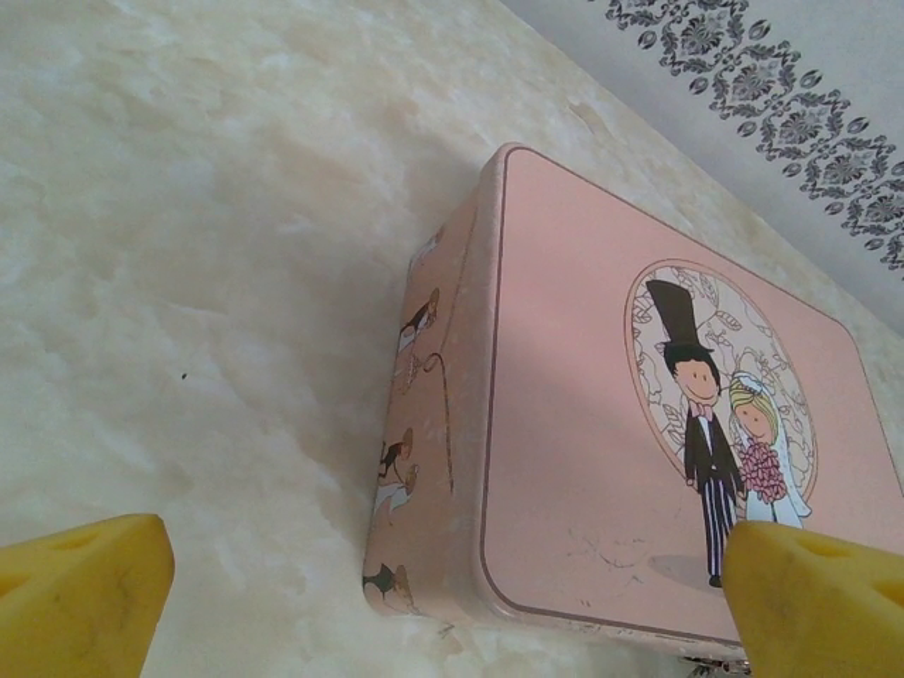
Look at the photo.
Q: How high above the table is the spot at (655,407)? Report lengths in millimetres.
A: 85 millimeters
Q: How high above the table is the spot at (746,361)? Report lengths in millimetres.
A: 85 millimeters
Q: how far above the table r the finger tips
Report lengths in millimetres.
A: 130 millimeters
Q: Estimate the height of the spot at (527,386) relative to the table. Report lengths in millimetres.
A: 85 millimeters
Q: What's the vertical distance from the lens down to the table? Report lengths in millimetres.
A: 216 millimeters
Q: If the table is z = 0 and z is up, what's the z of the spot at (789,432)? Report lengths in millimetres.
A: 85 millimeters
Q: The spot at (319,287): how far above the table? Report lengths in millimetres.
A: 0 millimeters
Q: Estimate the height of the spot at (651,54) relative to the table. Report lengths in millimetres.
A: 36 millimeters
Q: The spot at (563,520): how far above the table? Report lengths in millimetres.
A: 85 millimeters
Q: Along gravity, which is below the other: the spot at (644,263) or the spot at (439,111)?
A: the spot at (439,111)
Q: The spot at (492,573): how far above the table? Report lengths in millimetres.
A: 85 millimeters
